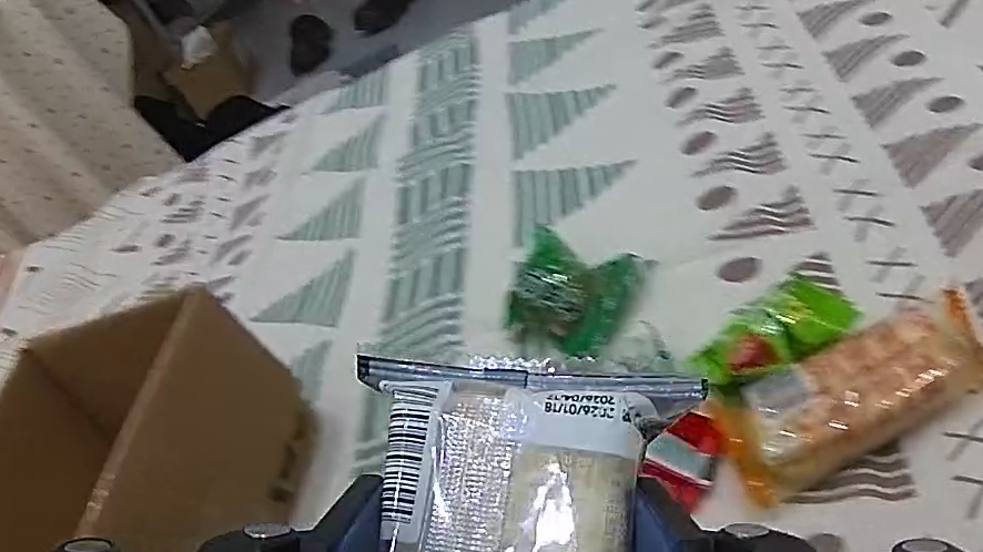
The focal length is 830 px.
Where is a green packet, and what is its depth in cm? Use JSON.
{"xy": [563, 302], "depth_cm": 35.0}
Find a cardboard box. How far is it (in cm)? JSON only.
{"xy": [150, 427], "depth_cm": 29.0}
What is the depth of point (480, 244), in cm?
44.4
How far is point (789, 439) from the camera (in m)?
0.25
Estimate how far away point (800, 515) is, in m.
0.25
